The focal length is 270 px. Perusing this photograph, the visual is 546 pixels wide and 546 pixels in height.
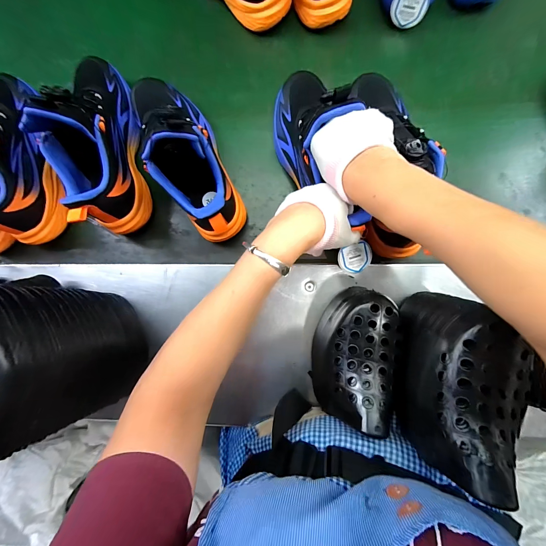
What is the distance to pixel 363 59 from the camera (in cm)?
42.8

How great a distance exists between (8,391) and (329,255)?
15.29 inches

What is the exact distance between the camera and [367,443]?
0.275m

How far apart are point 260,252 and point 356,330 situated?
141mm

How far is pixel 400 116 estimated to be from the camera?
1.136ft

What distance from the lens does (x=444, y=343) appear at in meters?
0.239

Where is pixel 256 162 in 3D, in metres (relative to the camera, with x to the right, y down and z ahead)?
(-0.027, -0.179, 0.429)

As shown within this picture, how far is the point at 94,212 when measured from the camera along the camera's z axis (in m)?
0.336

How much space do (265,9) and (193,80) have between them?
146mm

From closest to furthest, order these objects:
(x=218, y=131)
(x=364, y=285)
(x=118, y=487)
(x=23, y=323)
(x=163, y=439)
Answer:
(x=118, y=487) < (x=163, y=439) < (x=23, y=323) < (x=364, y=285) < (x=218, y=131)

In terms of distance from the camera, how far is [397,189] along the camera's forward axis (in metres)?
0.228

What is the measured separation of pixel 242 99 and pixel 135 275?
32.5 centimetres

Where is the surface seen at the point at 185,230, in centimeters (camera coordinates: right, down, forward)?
(-14.1, -6.8, 42.7)

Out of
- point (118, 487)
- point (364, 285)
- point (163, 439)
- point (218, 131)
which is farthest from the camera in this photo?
point (218, 131)

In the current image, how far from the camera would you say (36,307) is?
0.863 ft

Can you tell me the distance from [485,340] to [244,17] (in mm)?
543

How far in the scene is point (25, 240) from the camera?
1.314ft

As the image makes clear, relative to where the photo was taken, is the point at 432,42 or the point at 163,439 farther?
the point at 432,42

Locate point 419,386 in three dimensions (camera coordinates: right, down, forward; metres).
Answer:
(0.139, 0.108, 0.251)

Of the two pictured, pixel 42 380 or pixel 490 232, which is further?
pixel 42 380

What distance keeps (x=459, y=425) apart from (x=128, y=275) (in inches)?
17.15

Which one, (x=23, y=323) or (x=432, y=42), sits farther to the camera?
(x=432, y=42)

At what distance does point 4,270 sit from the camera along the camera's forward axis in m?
0.418
